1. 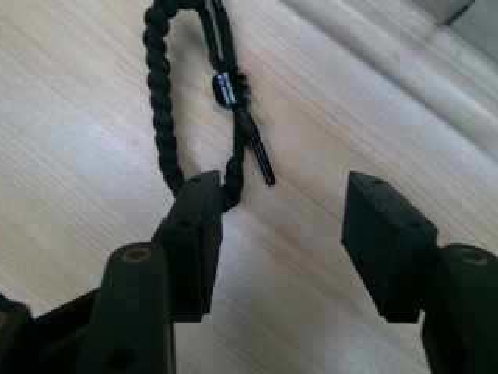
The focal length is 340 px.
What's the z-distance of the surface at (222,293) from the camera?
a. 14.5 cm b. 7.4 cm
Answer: a
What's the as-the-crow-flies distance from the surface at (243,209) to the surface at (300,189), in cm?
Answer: 2.5 cm
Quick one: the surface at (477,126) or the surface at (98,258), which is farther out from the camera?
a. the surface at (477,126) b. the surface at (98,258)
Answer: b
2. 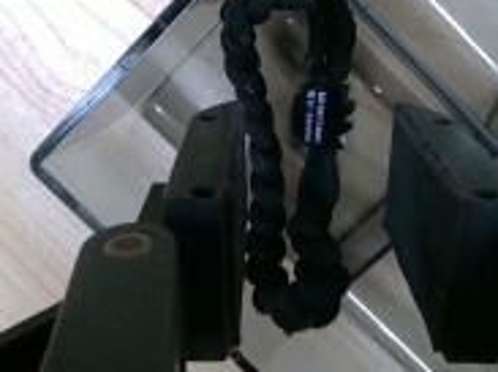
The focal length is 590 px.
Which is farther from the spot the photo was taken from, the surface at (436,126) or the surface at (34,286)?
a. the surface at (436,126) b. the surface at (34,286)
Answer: b
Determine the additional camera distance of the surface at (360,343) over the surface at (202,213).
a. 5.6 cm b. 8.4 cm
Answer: b
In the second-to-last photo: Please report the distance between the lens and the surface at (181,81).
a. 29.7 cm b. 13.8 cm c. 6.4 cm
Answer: b
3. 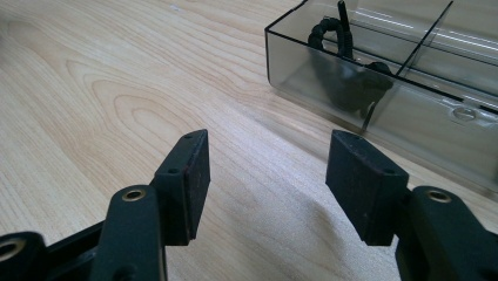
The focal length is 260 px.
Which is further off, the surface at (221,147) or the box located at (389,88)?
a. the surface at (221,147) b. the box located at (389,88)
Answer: a
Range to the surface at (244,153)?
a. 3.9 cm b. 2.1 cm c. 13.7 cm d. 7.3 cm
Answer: c
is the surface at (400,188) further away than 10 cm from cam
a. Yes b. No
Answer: b
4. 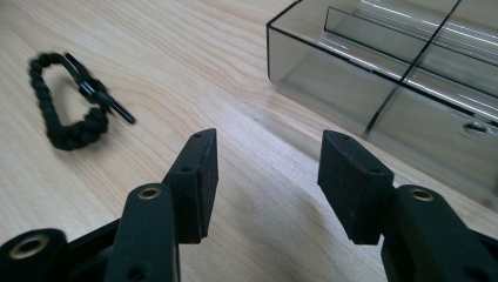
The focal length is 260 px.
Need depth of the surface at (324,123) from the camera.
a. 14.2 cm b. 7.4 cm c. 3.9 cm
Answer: a
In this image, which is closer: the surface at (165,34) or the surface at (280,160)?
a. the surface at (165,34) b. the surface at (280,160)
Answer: b
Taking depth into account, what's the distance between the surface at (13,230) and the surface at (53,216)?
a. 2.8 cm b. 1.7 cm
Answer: b
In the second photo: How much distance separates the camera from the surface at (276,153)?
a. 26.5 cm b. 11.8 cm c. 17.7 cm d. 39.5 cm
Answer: b
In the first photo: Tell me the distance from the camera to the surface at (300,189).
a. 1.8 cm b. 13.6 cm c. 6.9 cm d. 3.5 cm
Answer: b
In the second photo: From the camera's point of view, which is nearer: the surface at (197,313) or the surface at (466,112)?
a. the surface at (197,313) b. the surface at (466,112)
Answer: a
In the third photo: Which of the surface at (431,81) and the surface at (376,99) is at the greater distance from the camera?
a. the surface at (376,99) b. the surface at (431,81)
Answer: b
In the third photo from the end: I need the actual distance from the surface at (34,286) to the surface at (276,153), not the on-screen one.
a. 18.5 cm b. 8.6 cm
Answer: b
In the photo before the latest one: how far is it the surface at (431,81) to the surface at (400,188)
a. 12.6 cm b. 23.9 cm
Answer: a
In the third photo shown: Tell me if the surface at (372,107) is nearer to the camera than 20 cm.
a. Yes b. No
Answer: a
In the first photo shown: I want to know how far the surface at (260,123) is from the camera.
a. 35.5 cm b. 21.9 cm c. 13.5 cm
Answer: c
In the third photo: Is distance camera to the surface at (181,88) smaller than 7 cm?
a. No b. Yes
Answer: a
